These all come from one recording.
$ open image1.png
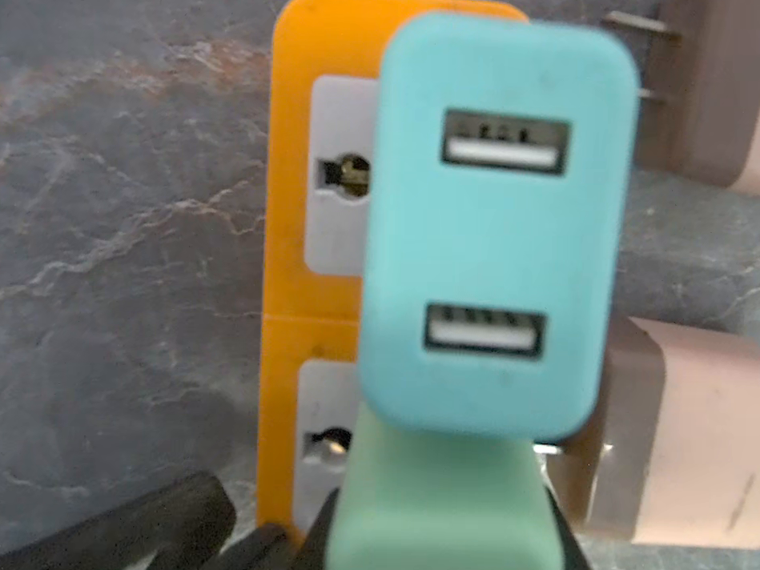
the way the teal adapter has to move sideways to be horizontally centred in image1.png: left.
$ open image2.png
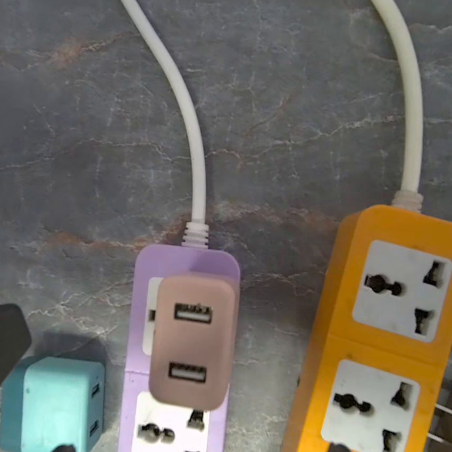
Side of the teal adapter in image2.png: left.
